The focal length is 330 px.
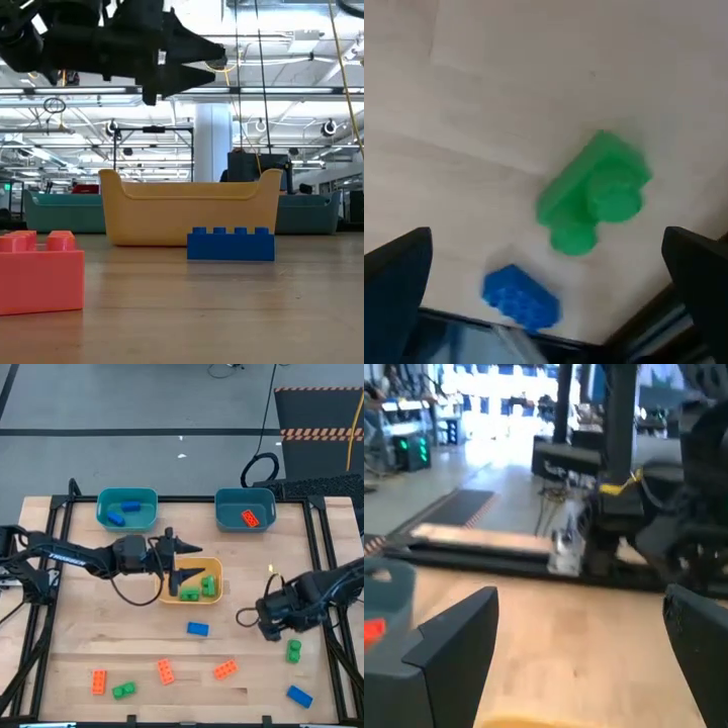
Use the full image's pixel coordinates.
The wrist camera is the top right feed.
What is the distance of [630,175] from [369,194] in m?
0.160

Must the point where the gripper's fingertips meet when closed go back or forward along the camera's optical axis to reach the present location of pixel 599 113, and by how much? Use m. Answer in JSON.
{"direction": "forward", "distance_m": 0.054}

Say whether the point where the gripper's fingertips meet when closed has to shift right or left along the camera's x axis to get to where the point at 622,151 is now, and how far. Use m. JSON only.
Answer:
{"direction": "right", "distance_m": 0.037}

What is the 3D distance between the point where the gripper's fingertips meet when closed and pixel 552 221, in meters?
0.075

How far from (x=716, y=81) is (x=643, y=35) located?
41 mm

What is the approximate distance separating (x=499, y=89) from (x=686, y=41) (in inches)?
3.30

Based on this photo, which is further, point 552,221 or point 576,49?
point 552,221

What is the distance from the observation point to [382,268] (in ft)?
0.234

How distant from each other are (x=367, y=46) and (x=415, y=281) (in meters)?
0.114

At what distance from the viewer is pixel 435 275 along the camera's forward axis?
0.839ft

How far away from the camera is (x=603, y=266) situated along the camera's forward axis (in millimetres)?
242

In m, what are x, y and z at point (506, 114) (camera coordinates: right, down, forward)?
(-0.020, -0.034, 0.164)

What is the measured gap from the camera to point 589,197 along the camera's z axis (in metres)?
0.164

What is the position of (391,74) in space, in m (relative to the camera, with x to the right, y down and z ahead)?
(-0.074, -0.052, 0.150)

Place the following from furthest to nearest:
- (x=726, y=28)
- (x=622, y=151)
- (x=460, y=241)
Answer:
1. (x=460, y=241)
2. (x=622, y=151)
3. (x=726, y=28)

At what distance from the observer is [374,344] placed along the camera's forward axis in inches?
2.70

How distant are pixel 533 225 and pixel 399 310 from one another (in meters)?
0.138

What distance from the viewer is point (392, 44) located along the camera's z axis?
0.464 feet

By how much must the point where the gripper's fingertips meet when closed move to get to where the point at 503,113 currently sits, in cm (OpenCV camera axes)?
(-2.2, -5.4, 5.4)

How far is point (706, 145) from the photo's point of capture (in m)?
0.175

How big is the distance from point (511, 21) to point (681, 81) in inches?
3.19

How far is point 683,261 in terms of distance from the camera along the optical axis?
9.8 centimetres

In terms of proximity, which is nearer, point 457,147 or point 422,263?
point 422,263

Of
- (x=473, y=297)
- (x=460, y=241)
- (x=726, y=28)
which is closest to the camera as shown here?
(x=726, y=28)

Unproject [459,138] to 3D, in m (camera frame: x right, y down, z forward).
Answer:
(-0.047, -0.024, 0.173)

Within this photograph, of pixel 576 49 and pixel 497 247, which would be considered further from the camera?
pixel 497 247

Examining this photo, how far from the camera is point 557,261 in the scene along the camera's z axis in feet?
0.784
